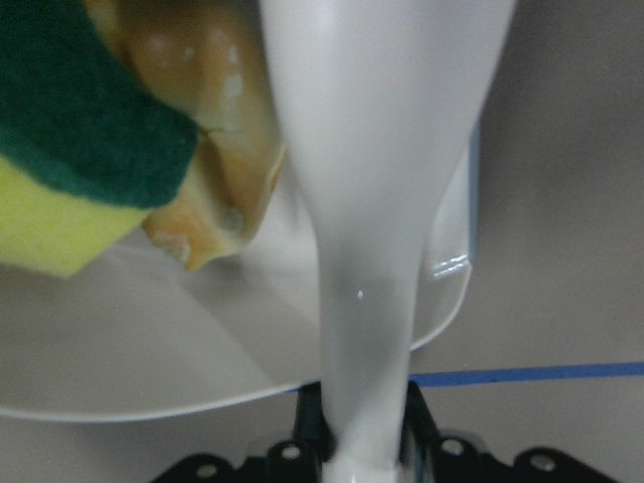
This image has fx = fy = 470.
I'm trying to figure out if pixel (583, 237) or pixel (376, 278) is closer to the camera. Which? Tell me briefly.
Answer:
The nearer one is pixel (376, 278).
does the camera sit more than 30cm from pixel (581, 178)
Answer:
No
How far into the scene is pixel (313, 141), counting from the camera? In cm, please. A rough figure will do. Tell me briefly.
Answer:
Its depth is about 9cm.
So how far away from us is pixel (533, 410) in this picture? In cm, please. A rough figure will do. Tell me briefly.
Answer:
23cm, roughly.
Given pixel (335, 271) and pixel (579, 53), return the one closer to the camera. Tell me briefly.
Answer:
Pixel (335, 271) is nearer the lens.
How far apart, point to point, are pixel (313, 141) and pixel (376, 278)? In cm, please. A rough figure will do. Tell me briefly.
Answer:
That's roughly 4cm.
